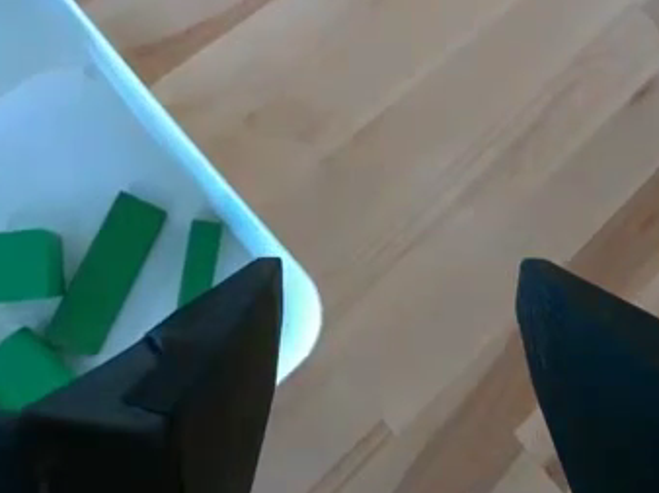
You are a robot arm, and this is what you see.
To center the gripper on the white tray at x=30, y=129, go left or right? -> Left.
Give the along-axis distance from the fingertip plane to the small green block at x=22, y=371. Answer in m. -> About 0.128 m.
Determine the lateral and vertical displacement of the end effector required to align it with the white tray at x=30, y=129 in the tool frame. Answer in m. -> 0.172 m to the left / 0.027 m down.
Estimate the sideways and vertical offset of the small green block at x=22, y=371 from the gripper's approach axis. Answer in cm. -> 15.3 cm to the left / 11.3 cm down.
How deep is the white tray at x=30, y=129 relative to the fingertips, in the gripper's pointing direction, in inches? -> About 8.1 in.
